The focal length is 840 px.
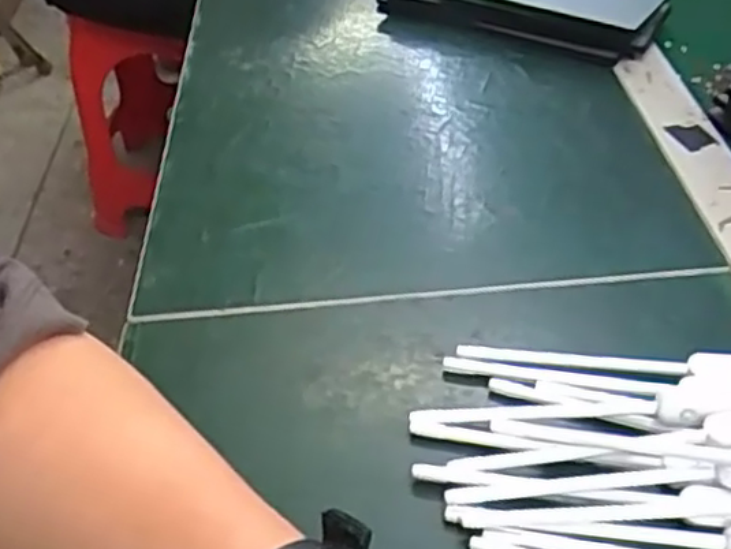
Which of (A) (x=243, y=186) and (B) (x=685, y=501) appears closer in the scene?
(B) (x=685, y=501)

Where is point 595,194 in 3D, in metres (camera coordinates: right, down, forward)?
(0.131, -0.046, 0.468)

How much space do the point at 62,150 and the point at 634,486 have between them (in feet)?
5.744

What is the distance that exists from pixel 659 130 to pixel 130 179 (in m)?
1.179

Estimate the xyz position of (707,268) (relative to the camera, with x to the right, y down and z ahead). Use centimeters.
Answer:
(17.3, -0.3, 41.5)

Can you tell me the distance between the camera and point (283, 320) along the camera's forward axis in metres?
0.407

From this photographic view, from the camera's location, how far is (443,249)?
43.3 cm

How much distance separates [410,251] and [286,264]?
0.063m

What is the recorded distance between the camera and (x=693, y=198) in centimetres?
45.3

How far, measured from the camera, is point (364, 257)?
0.431 metres

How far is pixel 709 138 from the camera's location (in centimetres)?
50.3

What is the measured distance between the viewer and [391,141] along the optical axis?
0.514 metres

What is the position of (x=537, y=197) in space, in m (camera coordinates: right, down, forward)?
(0.098, -0.044, 0.470)

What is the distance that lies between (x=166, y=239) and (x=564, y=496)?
253mm

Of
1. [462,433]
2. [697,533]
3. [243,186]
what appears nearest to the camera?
[697,533]

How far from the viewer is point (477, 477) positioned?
0.327 m

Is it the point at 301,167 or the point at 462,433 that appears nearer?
the point at 462,433

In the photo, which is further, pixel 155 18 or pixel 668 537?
pixel 155 18

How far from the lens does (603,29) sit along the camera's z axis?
1.838 feet

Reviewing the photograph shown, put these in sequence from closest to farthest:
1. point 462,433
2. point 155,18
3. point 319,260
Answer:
point 462,433
point 319,260
point 155,18

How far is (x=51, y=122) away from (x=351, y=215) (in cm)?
157.4

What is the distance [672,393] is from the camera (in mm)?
340

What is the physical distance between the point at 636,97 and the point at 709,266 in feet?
0.550
